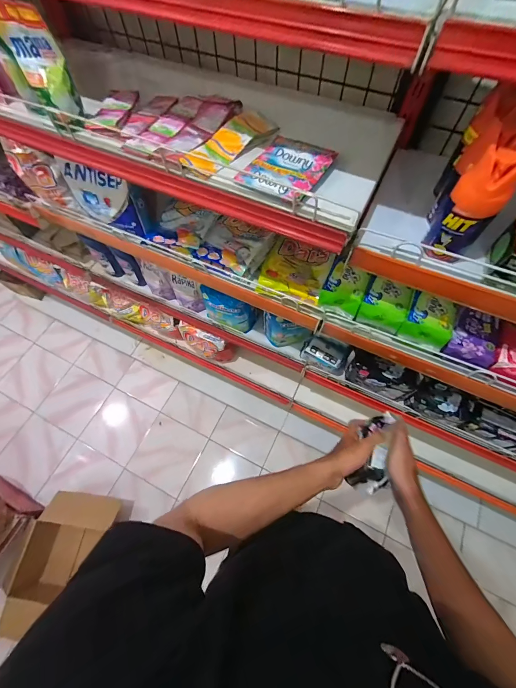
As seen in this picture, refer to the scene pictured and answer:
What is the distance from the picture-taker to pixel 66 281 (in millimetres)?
1203

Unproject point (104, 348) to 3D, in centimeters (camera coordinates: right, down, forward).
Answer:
(-83.1, 2.5, 159.4)

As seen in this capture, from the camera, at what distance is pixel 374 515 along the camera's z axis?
1.256m

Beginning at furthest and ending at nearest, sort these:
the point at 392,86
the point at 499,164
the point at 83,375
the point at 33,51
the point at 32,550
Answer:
the point at 83,375, the point at 32,550, the point at 392,86, the point at 33,51, the point at 499,164

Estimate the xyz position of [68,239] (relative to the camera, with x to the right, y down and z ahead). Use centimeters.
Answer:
(-75.4, -41.8, 116.9)

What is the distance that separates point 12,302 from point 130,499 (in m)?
1.271

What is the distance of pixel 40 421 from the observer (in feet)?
4.813

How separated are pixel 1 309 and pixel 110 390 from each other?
2.627ft

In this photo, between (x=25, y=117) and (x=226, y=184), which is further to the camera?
(x=25, y=117)

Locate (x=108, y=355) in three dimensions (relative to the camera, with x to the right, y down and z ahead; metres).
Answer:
(-0.796, 0.060, 1.575)

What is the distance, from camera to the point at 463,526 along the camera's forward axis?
124.1cm

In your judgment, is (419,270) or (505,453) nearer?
(419,270)

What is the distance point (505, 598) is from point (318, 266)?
1.501 meters

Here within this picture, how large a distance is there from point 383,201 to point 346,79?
0.821 ft

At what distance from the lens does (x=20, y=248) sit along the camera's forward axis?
46.09 inches

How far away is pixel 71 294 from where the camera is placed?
4.257ft

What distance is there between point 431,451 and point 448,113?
0.984m

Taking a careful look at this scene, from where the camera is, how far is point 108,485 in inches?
54.64

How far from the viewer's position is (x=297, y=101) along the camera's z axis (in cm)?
61.9

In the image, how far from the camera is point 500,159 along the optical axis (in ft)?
1.095

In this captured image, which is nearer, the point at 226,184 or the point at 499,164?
the point at 499,164

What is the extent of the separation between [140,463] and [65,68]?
1.389 meters

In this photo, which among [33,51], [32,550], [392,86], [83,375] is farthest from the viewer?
[83,375]
